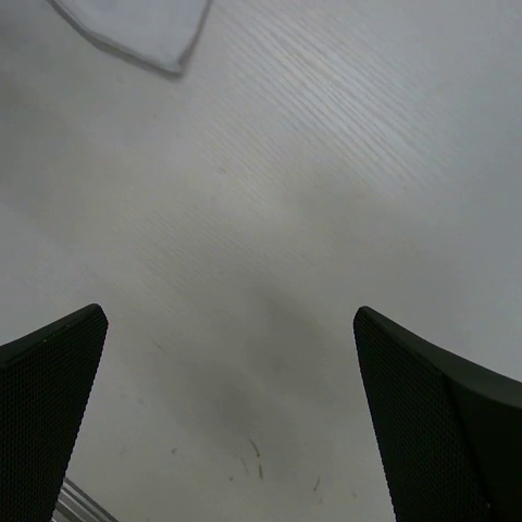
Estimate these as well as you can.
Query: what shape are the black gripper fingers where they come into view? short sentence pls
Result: They look like wedges that taper to a point.
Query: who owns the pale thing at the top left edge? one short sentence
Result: I can't tell from the photo who owns it.
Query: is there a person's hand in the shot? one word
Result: No
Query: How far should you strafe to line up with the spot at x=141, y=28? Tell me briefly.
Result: 71 mm left, roughly.
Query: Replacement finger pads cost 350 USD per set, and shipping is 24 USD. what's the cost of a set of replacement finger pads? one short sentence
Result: A set of replacement finger pads costs 350 USD.
